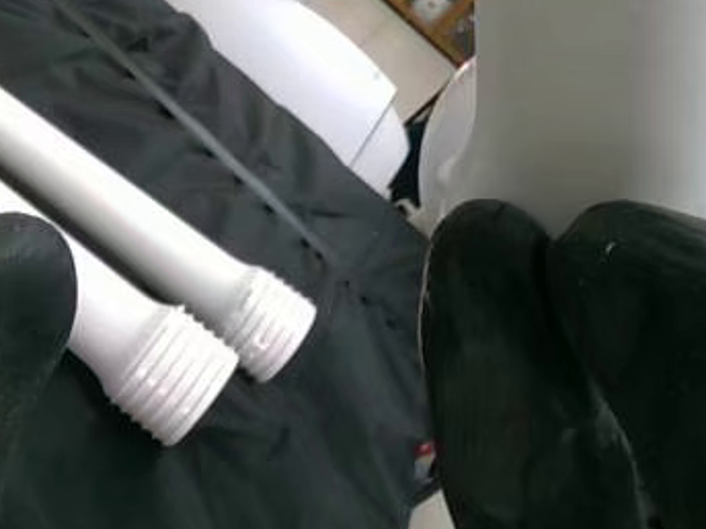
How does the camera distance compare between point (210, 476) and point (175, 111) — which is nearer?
point (210, 476)

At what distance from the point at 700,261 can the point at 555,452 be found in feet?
0.10

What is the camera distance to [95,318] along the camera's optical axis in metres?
0.33

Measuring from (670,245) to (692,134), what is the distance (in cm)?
2.3

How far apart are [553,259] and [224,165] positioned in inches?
18.53

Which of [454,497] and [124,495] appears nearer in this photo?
[454,497]

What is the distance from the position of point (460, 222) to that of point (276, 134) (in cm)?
54.3

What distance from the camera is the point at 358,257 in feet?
1.99

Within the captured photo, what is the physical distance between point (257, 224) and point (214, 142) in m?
0.07

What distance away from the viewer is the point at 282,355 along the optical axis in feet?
1.36

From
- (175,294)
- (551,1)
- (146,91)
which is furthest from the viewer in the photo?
(146,91)

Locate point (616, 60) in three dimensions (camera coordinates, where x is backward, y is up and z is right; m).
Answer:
(-0.096, 0.023, 0.029)

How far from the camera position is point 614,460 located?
9.7cm

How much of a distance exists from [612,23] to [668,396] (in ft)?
0.13

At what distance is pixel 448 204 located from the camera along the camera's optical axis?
11.6 centimetres

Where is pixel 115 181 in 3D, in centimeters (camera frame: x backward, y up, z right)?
(-40.8, 4.2, -11.9)

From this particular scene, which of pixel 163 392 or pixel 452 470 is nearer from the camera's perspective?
pixel 452 470

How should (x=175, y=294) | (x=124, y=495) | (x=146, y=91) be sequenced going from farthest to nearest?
(x=146, y=91), (x=175, y=294), (x=124, y=495)

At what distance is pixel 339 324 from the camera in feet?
1.72

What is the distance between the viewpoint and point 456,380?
10.6 cm

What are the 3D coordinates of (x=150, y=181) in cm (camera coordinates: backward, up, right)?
(-48.0, 4.9, -11.8)

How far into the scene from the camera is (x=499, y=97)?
0.346ft

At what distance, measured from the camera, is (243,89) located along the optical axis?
2.085 ft
